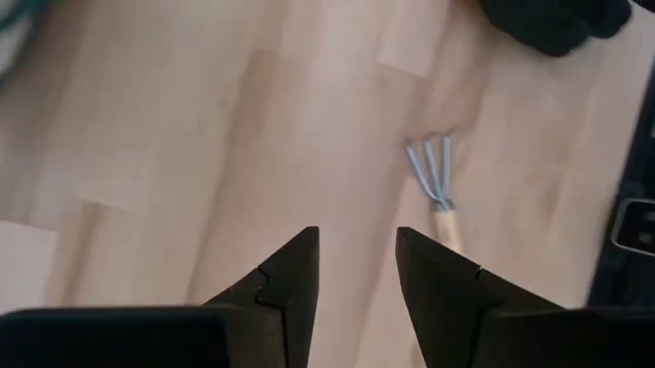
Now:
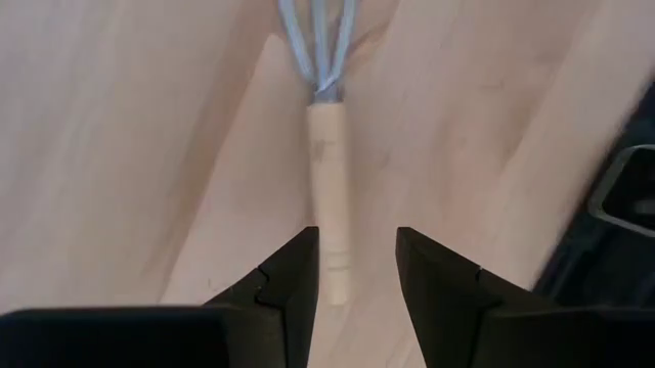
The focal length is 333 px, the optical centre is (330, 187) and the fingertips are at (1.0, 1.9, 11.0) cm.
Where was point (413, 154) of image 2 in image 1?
[493, 227]
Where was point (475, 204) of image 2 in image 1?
[534, 251]
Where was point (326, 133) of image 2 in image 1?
[446, 225]
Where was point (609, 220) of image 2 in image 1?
[625, 248]
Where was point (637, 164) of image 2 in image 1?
[633, 210]
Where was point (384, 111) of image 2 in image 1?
[474, 206]
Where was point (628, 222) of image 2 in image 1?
[637, 249]
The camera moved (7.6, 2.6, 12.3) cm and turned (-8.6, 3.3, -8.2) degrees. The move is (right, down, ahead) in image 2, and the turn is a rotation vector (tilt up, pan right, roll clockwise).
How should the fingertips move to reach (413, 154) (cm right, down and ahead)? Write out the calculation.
Same point in image 1: (493, 227)
Lens distortion: small
Corrected for the turn = (493, 227) rotated by (8.6, -3.3, 8.2) degrees = (465, 197)
Disparity in x = 465 - 413 = 52 px
Pixels from centre = 465 - 330 = 135 px
Depth = (focal length * move right - pixels from centre * move ahead) / disparity = (333 * 7.6 - 135 * 12.3) / 52 = (2530.8 - 1660.5) / 52 = 870.3 / 52 = 16.7 cm
Right of the camera = (x - centre x) * depth / focal length = (413 - 330) * 16.7 / 333 = 4.2 cm
Down from the camera = (y - centre y) * depth / focal length = (154 - 187) * 16.7 / 333 = -1.7 cm
Offset = (right, down, depth) - fingertips = (4.2, -1.7, 16.7) - (1.0, 1.9, 11.0) = (3.2, -3.6, 5.7) cm
Between the fingers? no
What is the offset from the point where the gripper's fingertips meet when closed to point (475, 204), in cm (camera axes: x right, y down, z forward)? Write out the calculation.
Same point in image 1: (534, 251)
Lens distortion: small, but the parallax is too slight for a reliable depth
Estimated depth ~ 18.2 cm
Right of the camera = (x - centre x) * depth / focal length = (475 - 330) * 18.2 / 333 = 7.9 cm
Down from the camera = (y - centre y) * depth / focal length = (204 - 187) * 18.2 / 333 = 0.9 cm
Offset = (right, down, depth) - fingertips = (7.9, 0.9, 18.2) - (1.0, 1.9, 11.0) = (6.9, -1.0, 7.2) cm
Between the fingers? no
